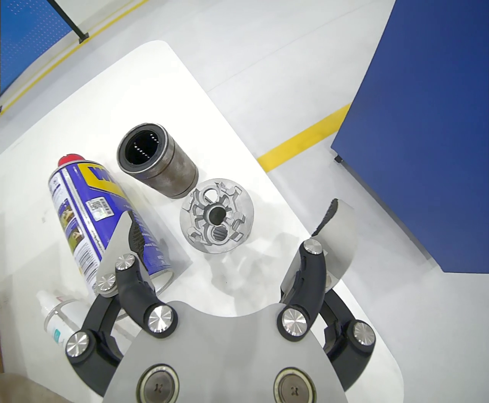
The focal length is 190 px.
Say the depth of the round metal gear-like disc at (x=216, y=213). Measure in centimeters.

From the viewpoint of this photo, the round metal gear-like disc at (x=216, y=213) is 14.8cm away.

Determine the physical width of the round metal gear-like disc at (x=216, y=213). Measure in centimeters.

The real-world width of the round metal gear-like disc at (x=216, y=213) is close to 5.4cm.

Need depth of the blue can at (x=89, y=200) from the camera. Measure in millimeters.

The camera is separated from the blue can at (x=89, y=200) by 164mm.

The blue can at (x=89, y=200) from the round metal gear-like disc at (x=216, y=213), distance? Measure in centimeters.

The distance of the blue can at (x=89, y=200) from the round metal gear-like disc at (x=216, y=213) is about 11.6cm.

